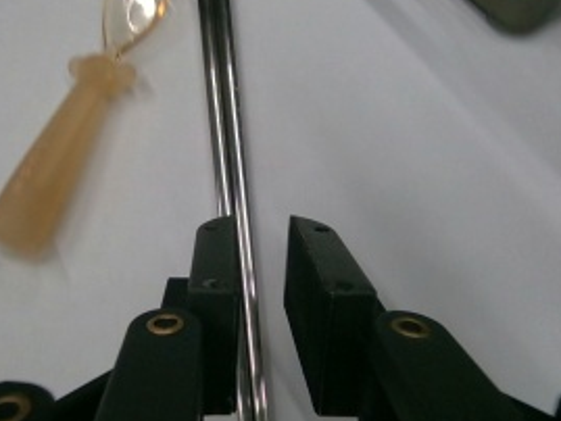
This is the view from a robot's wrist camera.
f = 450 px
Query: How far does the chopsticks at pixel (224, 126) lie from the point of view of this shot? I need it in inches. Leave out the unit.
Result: 6.3
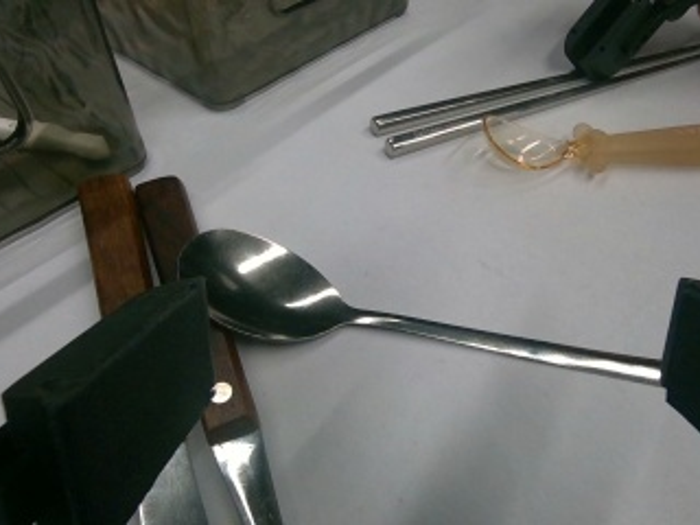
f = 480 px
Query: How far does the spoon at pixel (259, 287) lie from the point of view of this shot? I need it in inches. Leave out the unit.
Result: 5.6
